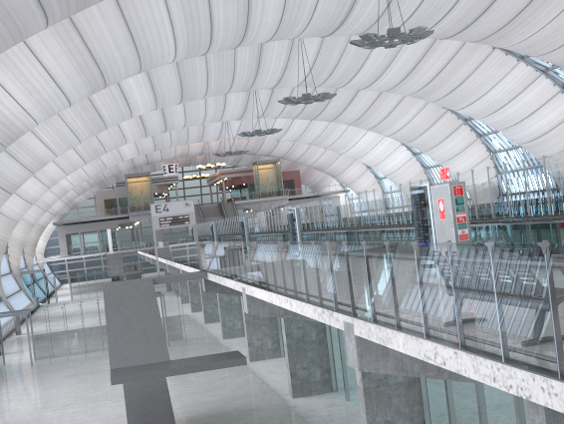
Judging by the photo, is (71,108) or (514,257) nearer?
(514,257)

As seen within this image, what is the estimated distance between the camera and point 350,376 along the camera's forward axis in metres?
30.3

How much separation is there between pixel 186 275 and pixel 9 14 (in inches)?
401

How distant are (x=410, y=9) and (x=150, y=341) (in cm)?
2882

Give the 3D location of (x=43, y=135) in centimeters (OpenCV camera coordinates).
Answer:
(-1632, -525, 6091)

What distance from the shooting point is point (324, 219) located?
39078mm

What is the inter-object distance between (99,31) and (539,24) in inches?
968

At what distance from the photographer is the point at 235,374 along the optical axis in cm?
3871

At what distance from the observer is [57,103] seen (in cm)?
4589

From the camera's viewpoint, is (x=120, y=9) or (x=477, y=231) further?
(x=120, y=9)

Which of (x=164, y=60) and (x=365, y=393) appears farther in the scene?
(x=164, y=60)

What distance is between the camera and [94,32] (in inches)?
1659

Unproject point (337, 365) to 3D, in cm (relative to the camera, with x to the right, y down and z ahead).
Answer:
(201, 556, 3193)

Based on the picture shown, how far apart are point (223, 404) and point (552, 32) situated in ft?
101

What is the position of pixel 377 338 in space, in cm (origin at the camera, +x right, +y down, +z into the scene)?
(123, 163, 1134)

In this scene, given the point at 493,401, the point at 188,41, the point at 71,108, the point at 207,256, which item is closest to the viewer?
the point at 493,401

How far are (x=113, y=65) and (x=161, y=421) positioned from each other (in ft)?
76.7

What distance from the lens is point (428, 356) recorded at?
31.1 ft

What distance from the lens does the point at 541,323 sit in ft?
22.4

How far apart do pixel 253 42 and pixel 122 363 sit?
29186 millimetres

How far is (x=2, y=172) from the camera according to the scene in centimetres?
6107

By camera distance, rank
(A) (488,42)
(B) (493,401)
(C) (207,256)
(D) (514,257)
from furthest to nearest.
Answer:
(A) (488,42) → (C) (207,256) → (B) (493,401) → (D) (514,257)

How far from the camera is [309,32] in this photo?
165ft
